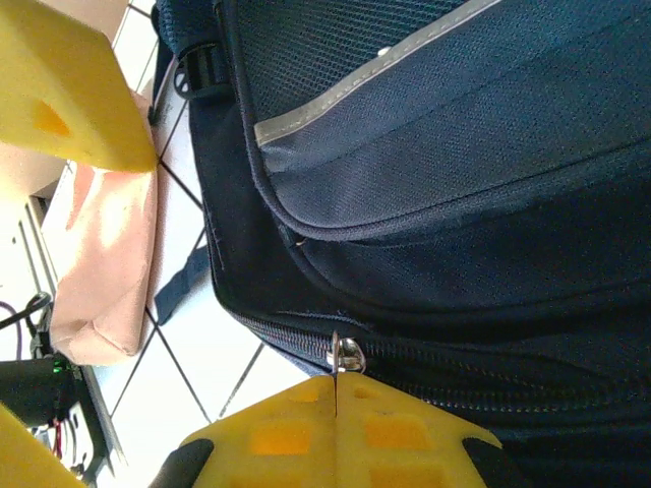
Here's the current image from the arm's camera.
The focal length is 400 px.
1. Depth reading at point <121, 394>?
33.1cm.
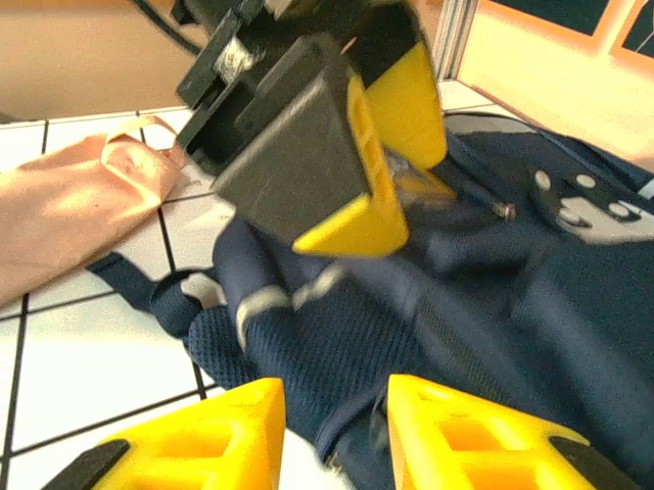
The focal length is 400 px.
2. Depth reading at point <197, 143>?
14.0cm.
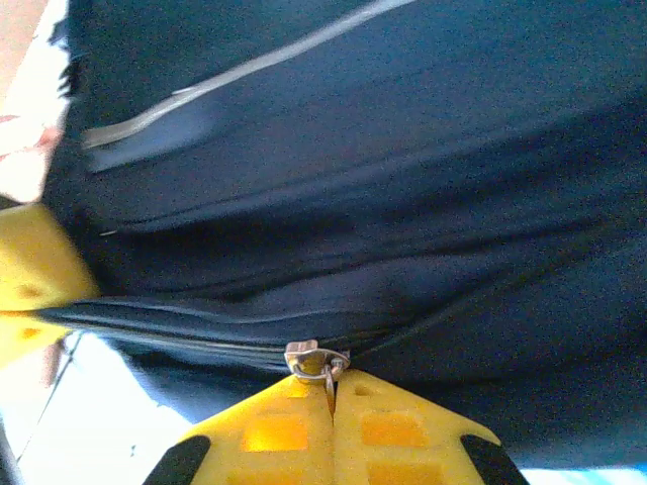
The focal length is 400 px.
3. Depth reading at point <374, 413>?
7.0cm.
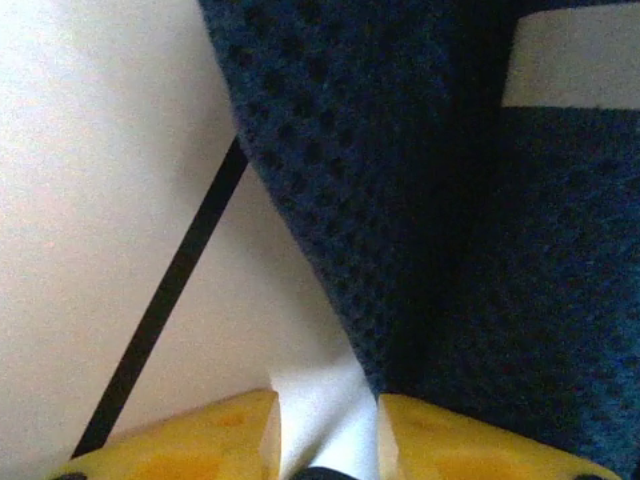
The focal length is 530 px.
4. Depth reading at point <583, 34>?
6.0cm.
